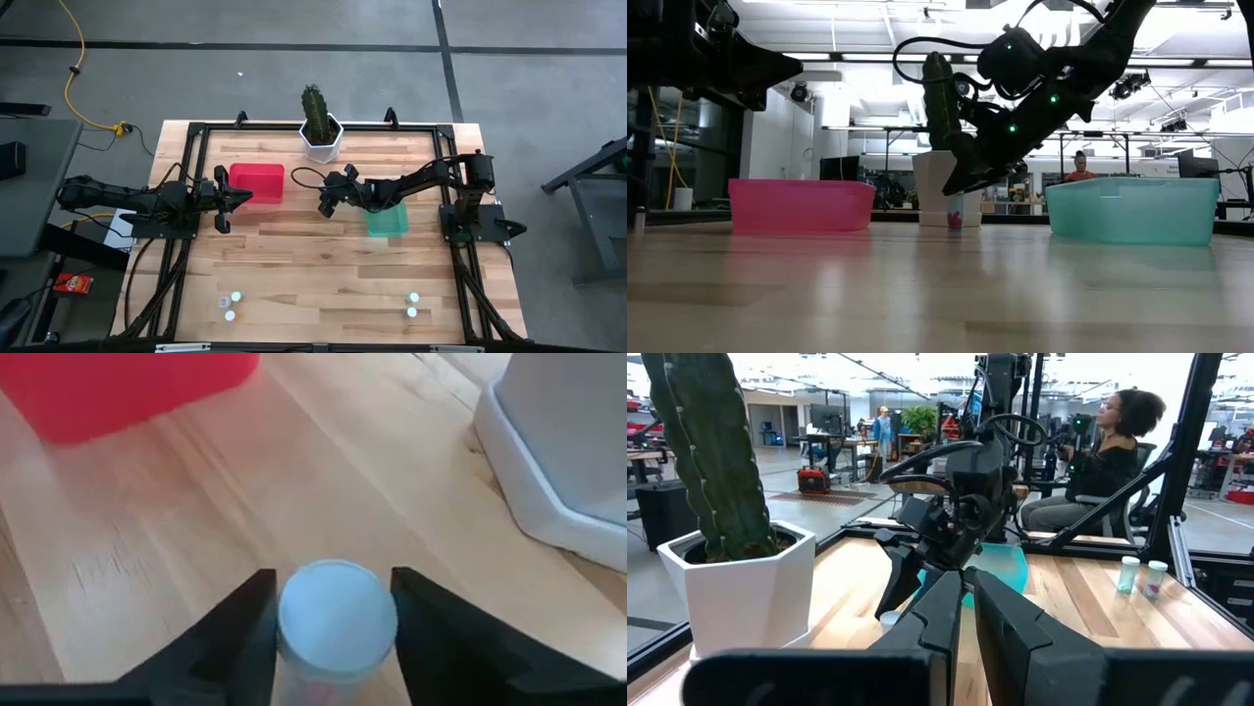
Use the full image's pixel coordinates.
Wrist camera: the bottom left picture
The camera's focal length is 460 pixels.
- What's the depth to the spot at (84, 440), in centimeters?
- 19.7 centimeters
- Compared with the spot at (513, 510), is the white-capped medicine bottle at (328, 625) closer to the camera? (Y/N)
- Y
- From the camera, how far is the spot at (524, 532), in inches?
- 7.5 inches
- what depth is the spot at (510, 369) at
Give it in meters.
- 0.179 meters
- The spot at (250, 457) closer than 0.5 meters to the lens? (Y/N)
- Y
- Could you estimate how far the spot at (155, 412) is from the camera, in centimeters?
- 20.5 centimeters
